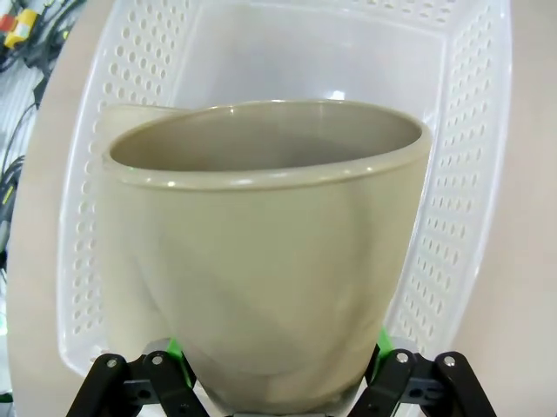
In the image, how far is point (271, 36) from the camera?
0.216 metres

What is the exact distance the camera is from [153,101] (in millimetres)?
202

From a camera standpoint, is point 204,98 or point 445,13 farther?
point 204,98

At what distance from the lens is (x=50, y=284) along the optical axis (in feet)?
0.808

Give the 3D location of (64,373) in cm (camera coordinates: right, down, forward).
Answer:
(-21.8, 15.6, 24.1)

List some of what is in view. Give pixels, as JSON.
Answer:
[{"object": "basket", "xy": [461, 174]}]

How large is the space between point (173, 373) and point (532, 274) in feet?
0.779

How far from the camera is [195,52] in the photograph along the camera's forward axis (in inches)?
8.79

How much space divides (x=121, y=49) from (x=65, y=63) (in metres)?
0.185

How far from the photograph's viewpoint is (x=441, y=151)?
0.597 feet

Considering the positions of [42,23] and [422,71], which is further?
[42,23]

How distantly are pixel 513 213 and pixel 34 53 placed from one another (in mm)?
745

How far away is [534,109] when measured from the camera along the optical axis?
181 mm

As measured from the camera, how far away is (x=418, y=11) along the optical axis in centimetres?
16.3

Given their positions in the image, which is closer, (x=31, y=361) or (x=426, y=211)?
(x=426, y=211)

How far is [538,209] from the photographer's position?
7.06 inches

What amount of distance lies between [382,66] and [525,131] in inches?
4.82

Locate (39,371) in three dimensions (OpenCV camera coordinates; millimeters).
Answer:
(-267, 169, 249)
